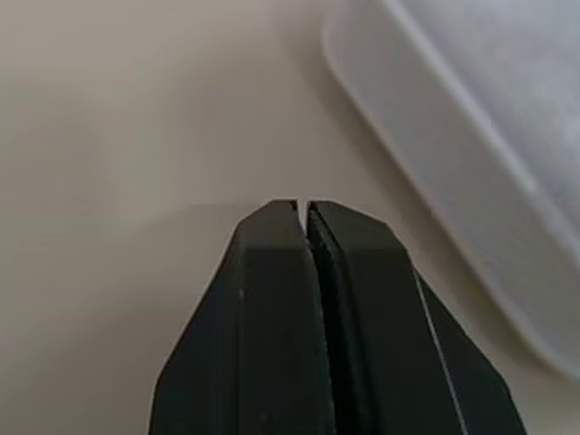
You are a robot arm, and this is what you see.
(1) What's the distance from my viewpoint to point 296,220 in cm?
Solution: Roughly 9 cm
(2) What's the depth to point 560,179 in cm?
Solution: Roughly 9 cm
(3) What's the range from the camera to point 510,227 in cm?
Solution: Roughly 10 cm
